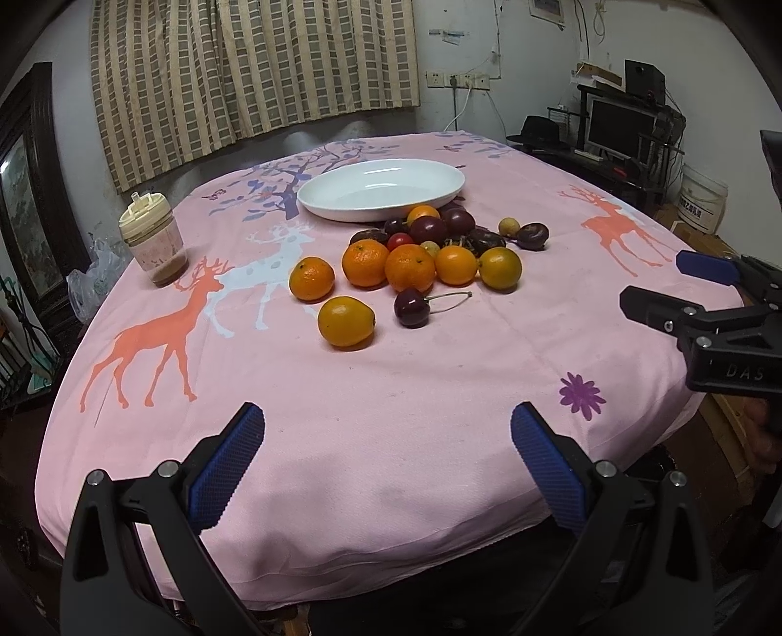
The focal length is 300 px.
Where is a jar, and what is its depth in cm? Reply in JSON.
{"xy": [147, 224], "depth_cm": 27.8}
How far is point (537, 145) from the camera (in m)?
1.083
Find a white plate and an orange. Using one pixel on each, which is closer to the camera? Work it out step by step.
White plate: at (384, 188), depth ≈ 46.7 cm
Orange: at (408, 265), depth ≈ 24.2 cm
Depths: 24.2 < 46.7
Closer: orange
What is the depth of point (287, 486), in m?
0.137
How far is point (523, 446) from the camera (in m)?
0.096
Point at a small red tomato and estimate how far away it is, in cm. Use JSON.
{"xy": [400, 235], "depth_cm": 29.2}
